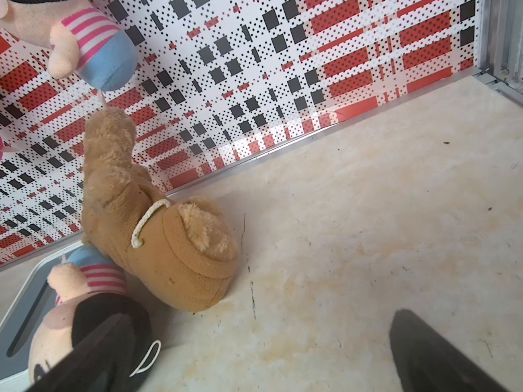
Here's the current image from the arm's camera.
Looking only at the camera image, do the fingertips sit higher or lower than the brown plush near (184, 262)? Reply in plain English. The fingertips are lower in the camera image.
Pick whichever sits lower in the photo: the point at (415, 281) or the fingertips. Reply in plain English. The fingertips are lower in the photo.
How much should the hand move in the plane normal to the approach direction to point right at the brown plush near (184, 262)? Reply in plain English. Aligning the claw with the brown plush near (184, 262) in the tool frame takes 0.073 m left and 0.094 m down.
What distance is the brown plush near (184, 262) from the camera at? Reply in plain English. Measured from the camera, the brown plush near (184, 262) is 0.262 m away.
